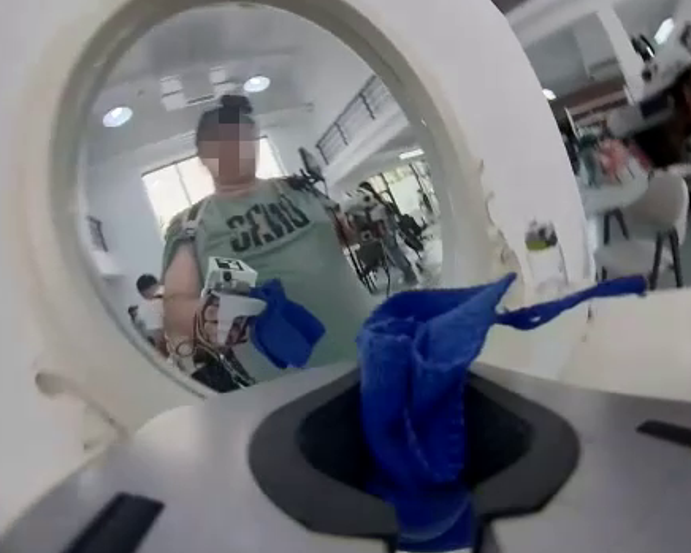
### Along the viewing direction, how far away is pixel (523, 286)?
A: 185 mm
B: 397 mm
B

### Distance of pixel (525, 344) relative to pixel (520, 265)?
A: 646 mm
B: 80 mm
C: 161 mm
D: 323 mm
C

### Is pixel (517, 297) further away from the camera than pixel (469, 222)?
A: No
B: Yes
B

